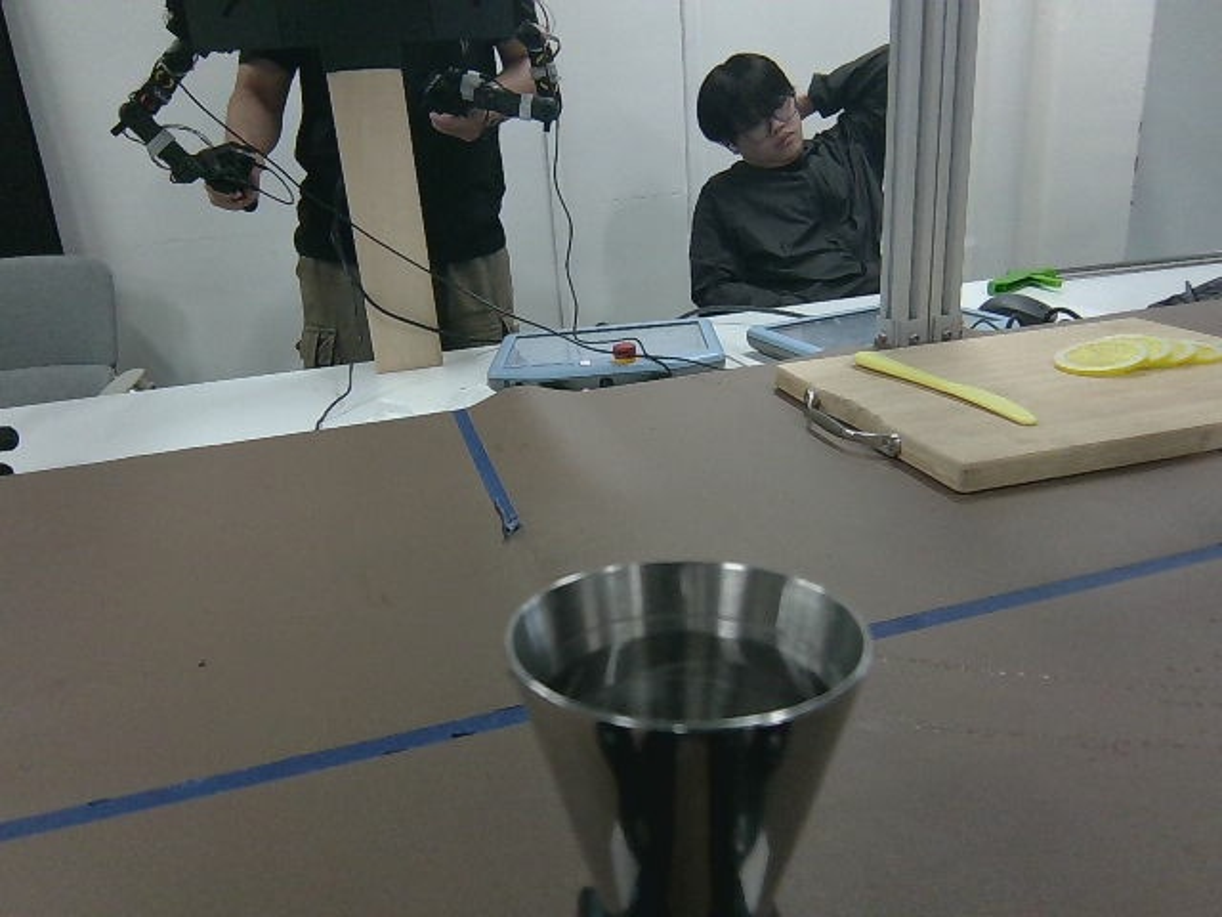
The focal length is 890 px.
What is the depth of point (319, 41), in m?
1.11
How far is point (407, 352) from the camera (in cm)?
125.8
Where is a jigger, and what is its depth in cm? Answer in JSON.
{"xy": [690, 686], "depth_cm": 21.0}
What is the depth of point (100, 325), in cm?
202.2
